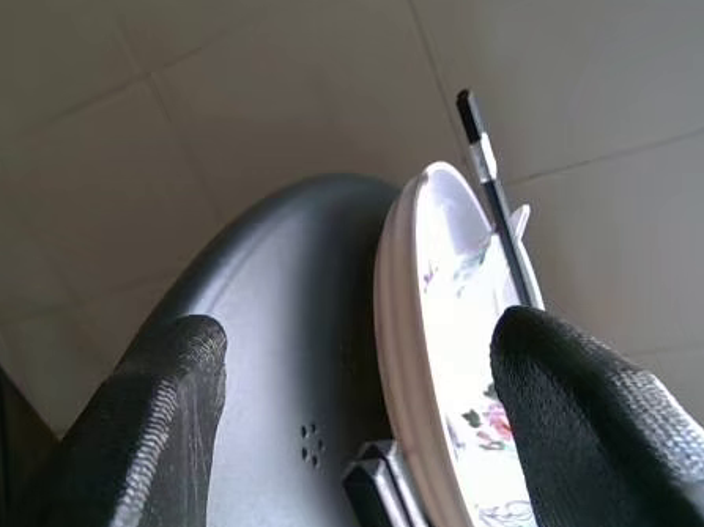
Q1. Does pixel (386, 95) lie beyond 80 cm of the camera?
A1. No.

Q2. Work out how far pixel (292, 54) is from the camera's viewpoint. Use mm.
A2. Roughly 521 mm.

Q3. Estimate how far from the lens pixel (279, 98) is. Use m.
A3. Roughly 0.544 m.

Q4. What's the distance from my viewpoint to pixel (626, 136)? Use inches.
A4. 19.6 in, roughly.

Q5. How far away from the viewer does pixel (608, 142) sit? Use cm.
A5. Its depth is about 50.1 cm.

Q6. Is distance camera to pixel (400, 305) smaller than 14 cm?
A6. No.

